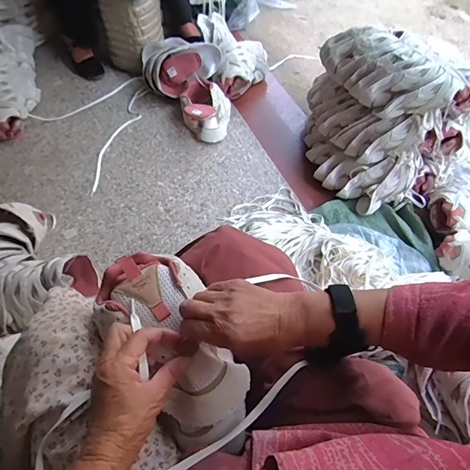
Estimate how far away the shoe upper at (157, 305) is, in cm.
43.0
